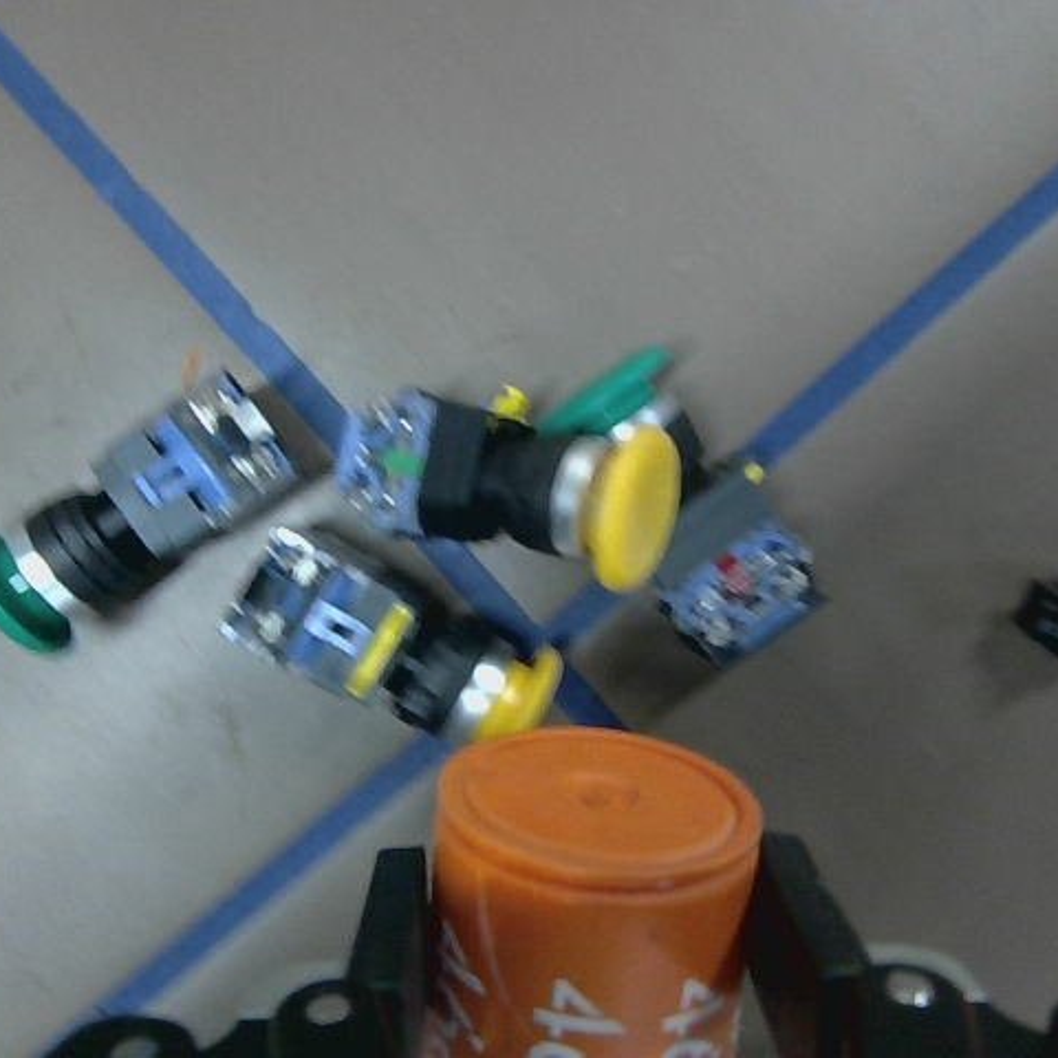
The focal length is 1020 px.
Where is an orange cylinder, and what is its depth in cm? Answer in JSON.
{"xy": [594, 849], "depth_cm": 12.8}
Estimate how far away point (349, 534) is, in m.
0.274
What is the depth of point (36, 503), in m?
0.271
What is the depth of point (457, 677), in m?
0.243
